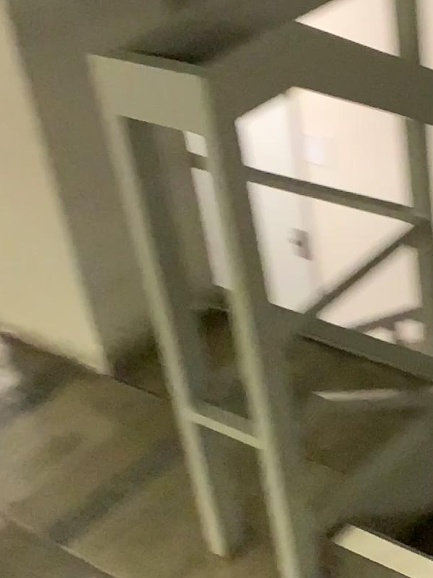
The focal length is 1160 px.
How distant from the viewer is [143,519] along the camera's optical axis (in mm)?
2115

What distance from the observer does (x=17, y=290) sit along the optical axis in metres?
2.62

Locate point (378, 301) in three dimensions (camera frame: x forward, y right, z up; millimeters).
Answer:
(2480, 348, -26)

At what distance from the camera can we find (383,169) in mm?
2369

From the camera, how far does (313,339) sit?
7.14 feet

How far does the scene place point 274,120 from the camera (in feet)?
7.71

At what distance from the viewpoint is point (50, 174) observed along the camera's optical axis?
2368 mm

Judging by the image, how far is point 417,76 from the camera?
71.8 inches

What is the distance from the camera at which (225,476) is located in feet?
6.80

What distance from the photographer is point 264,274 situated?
7.59ft
